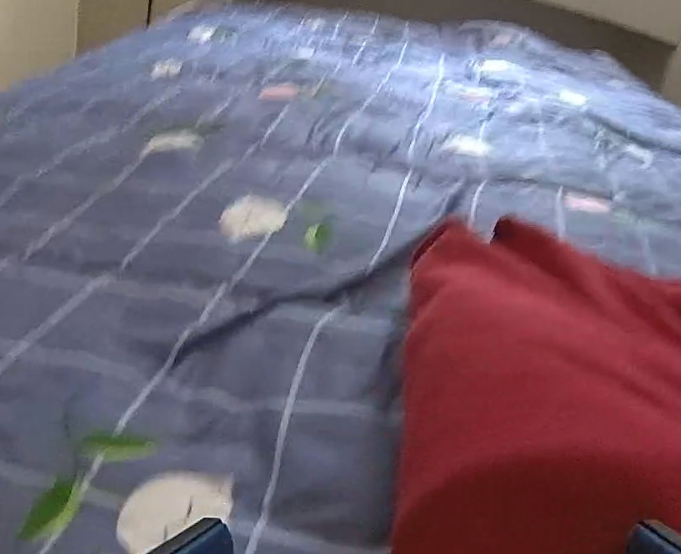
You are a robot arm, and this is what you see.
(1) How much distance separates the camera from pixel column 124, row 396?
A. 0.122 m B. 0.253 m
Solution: B
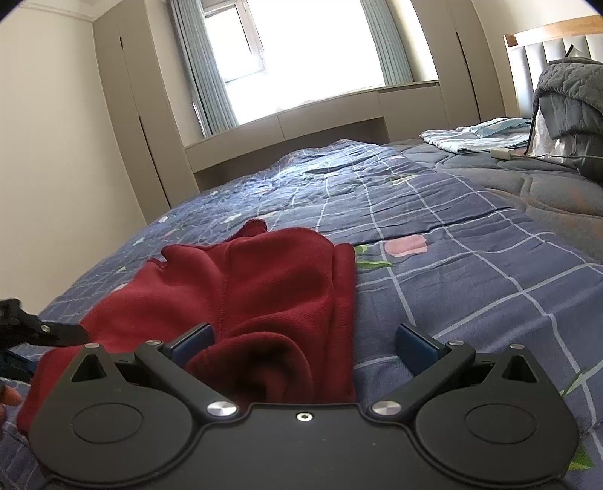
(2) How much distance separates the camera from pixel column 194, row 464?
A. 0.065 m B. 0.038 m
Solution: B
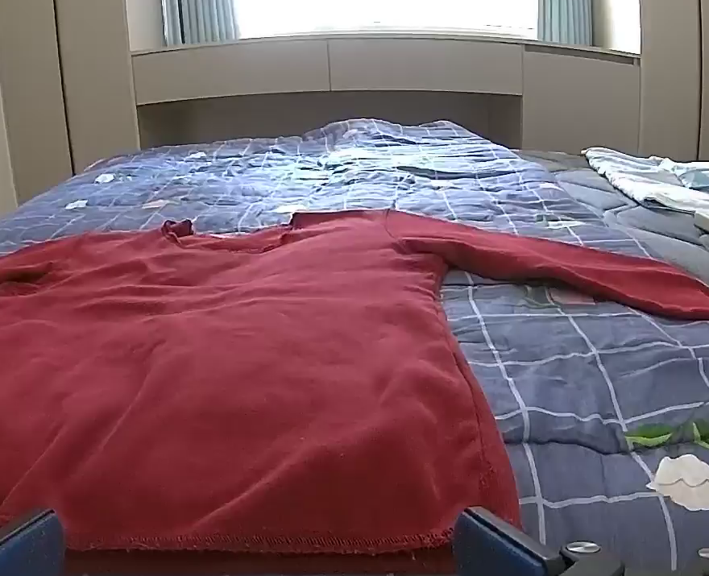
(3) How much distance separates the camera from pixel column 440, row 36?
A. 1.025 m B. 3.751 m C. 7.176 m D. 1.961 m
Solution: D
